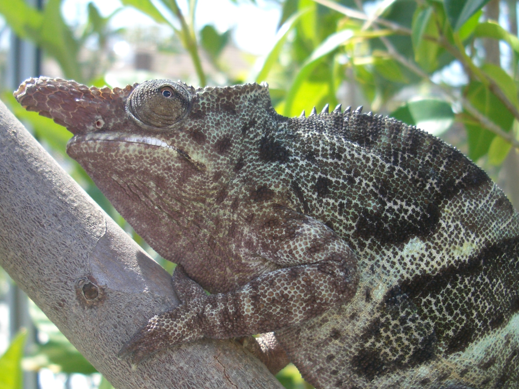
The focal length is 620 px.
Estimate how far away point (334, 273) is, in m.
0.18
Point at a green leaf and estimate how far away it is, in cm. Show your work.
Pixel: (313, 65)
Endpoints: (282, 114), (342, 30)
Size in pixels = sqrt((342 - 282)^2 + (114 - 30)^2) = 103 px
Real size ≈ 4.2 cm
Depth = focal length * real size / size in pixels = 620 * 4.2 / 103 = 25.3 cm
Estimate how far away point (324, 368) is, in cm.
19.2
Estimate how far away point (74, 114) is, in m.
0.19
